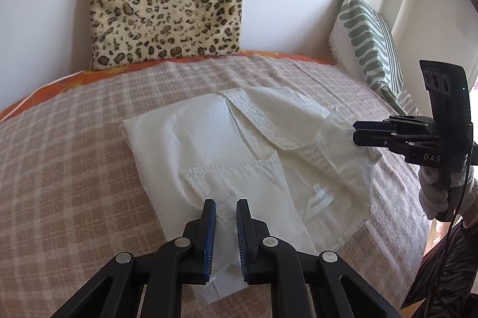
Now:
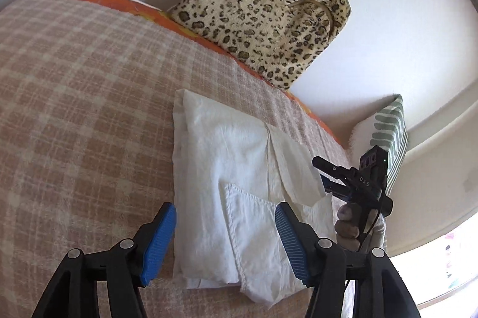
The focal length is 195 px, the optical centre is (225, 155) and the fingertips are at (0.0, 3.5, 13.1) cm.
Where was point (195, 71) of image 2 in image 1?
[135, 98]
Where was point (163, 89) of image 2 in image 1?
[111, 135]
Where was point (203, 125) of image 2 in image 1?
[146, 137]
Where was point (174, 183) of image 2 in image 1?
[154, 209]
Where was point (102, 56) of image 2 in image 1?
[53, 146]
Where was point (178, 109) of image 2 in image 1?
[127, 140]
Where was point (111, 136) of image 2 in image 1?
[87, 204]
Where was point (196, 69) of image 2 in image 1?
[135, 95]
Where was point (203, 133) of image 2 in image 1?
[149, 144]
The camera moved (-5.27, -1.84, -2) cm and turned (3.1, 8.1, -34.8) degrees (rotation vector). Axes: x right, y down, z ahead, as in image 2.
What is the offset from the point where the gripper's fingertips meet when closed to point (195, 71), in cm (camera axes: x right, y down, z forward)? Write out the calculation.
In image 1: (135, 98)
Lens distortion: large, but it has little effect on this depth
Corrected for the turn = (135, 98) rotated by (-3.1, -8.1, 34.8) degrees = (152, 55)
Shift in x = 152 - 195 = -43 px
Pixels from centre = 152 - 225 = -73 px
Depth = (focal length × move right - pixels from centre × move ahead) / shift = (195 × (-5.27) - (-73) × (-2)) / (-43) = (-1027.65 - 146) / (-43) = -1173.65 / (-43) = 27.3 cm
Right of the camera ≈ -4.5 cm
Down from the camera ≈ -12.9 cm
From the fingertips = (right, down, depth) - fingertips = (-4.5, -12.9, 27.3) - (0.0, 3.5, 13.1) = (-4.5, -16.4, 14.2) cm
Would closing now pinch that exact spot? no
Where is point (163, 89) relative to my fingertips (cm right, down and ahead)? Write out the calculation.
In image 1: (111, 135)
Lens distortion: too large to triangulate
Depth by eye ≈ 20.4 cm
Right of the camera ≈ -7.1 cm
Down from the camera ≈ -7.5 cm
From the fingertips = (right, down, depth) - fingertips = (-7.1, -7.5, 20.4) - (0.0, 3.5, 13.1) = (-7.1, -11.0, 7.3) cm
Would closing now pinch that exact spot? no
